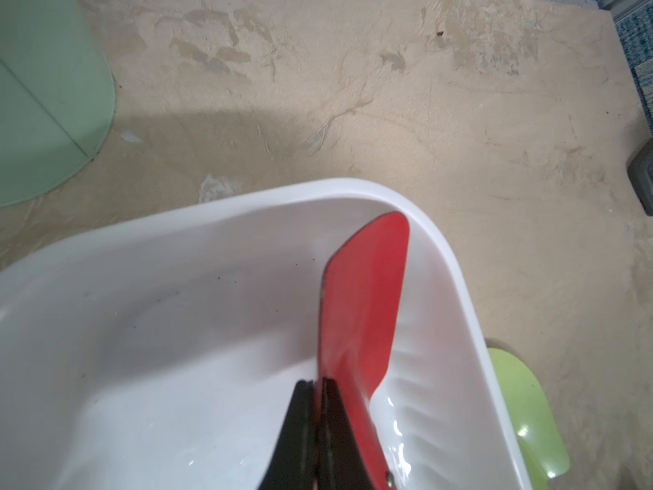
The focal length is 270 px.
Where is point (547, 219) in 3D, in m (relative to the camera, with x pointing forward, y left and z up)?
(0.246, -0.193, 0.021)

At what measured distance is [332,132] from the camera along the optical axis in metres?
0.176

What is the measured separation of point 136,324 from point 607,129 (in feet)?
1.525

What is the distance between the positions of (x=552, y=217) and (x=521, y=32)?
180 millimetres

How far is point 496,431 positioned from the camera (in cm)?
11.1

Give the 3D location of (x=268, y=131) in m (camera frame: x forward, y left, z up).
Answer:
(0.159, 0.035, 0.063)

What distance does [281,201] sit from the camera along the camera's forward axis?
0.088m

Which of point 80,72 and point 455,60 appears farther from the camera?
point 455,60

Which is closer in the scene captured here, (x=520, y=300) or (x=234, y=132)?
(x=234, y=132)

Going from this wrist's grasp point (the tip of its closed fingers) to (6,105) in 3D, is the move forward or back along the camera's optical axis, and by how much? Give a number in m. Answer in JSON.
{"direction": "back", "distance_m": 0.020}

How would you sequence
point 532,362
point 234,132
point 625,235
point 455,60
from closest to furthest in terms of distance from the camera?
point 234,132 < point 532,362 < point 455,60 < point 625,235

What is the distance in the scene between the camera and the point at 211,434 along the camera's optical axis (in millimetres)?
123

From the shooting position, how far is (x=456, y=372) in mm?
120

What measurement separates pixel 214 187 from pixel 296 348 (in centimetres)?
9.0

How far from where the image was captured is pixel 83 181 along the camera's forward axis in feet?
0.397

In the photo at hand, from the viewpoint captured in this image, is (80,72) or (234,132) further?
(234,132)

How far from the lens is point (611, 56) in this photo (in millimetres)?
340

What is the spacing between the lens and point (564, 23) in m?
0.311

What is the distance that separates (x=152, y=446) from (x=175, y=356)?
3.4 cm

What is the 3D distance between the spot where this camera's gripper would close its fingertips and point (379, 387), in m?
0.072

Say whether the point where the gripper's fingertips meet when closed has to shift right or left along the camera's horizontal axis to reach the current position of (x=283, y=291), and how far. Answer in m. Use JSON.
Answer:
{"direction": "left", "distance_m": 0.020}

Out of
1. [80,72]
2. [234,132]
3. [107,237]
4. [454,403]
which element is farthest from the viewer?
[234,132]

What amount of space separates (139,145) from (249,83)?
0.070 meters

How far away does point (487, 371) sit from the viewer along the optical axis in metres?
0.109

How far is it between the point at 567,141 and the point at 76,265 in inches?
15.07

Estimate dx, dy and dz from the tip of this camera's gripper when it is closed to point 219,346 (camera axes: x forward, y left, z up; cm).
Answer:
(3.3, 4.8, 0.3)

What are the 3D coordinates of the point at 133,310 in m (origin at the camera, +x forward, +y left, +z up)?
(0.118, 0.085, -0.027)
